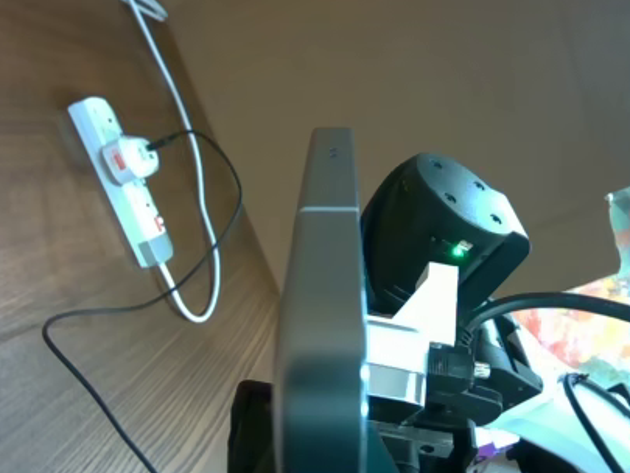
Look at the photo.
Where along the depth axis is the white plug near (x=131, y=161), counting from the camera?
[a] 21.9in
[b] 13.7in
[a] 21.9in
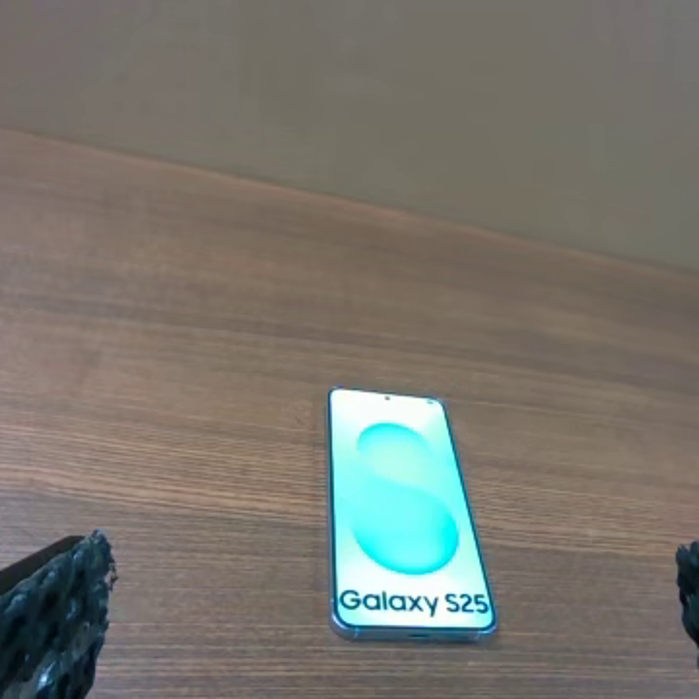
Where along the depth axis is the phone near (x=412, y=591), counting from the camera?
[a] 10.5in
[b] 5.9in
[a] 10.5in
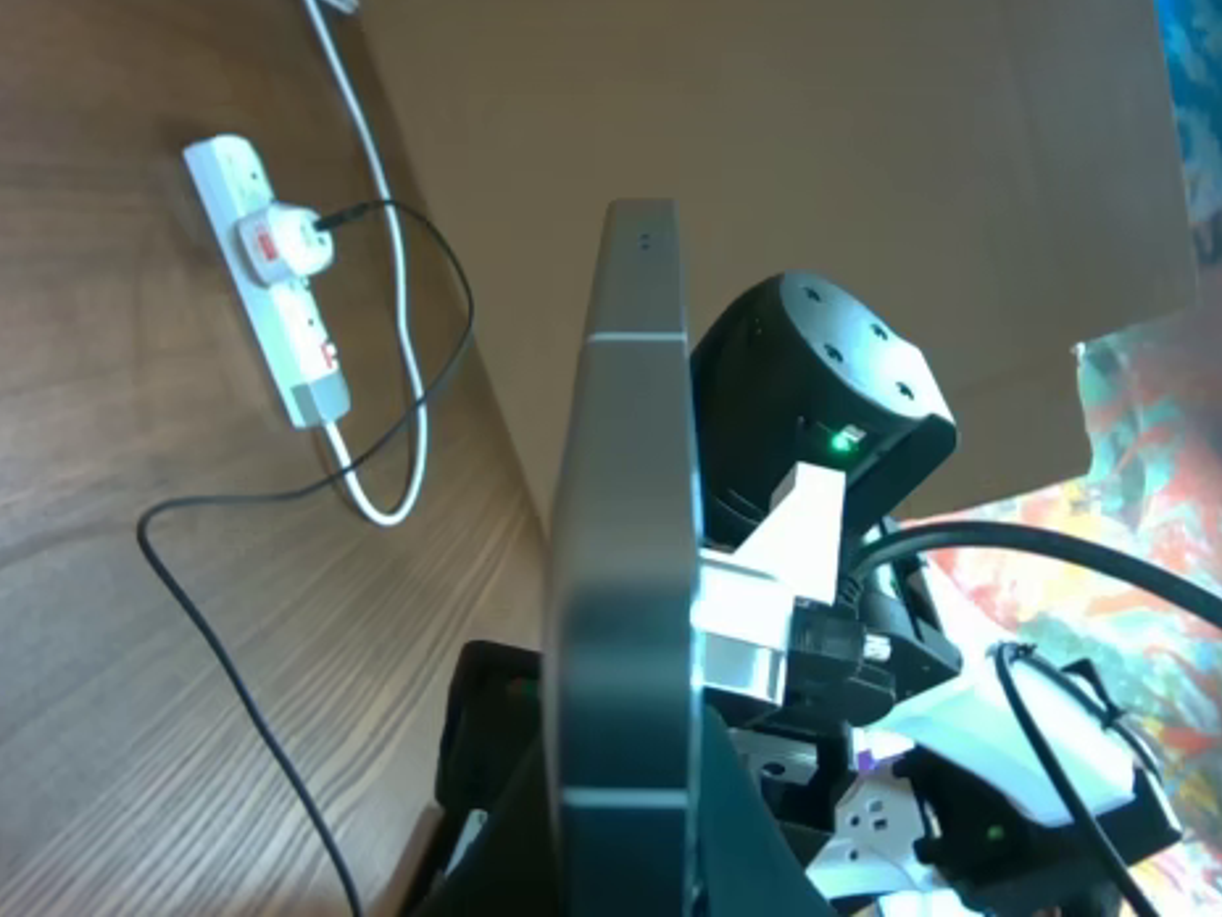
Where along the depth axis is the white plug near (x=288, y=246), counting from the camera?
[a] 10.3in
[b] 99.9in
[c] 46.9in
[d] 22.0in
[d] 22.0in
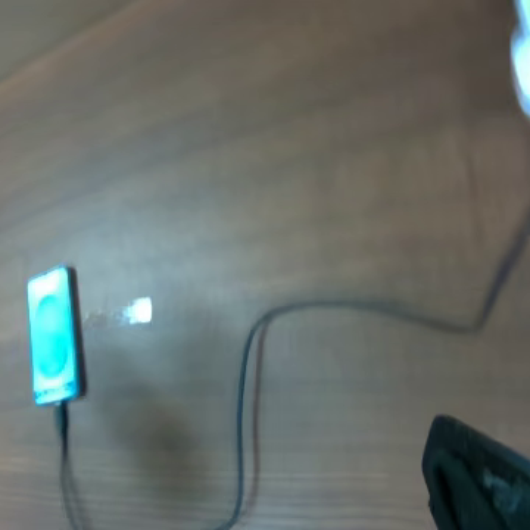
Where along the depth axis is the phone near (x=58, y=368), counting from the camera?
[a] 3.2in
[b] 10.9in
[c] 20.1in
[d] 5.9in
[c] 20.1in
